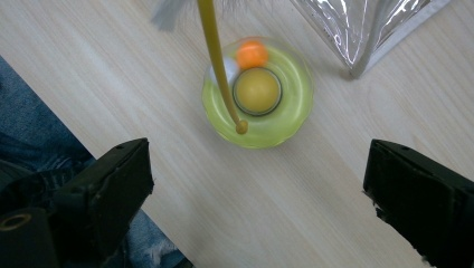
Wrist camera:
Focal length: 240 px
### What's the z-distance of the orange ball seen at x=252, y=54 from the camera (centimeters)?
It's roughly 18.1 cm from the lens.

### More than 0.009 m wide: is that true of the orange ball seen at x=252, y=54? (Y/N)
Y

